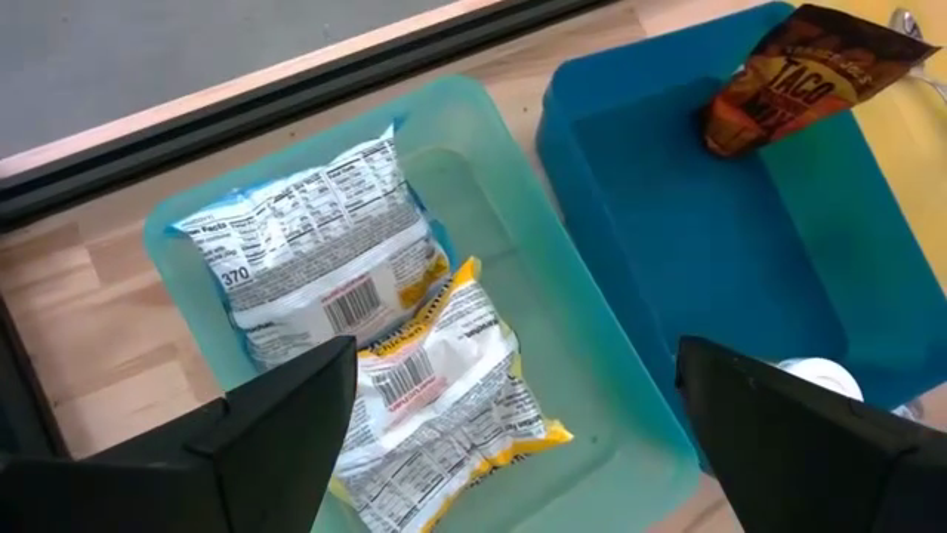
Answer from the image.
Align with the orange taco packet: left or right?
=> Right
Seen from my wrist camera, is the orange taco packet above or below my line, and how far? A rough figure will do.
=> 69 millimeters up
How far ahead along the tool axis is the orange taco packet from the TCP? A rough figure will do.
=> 209 millimeters
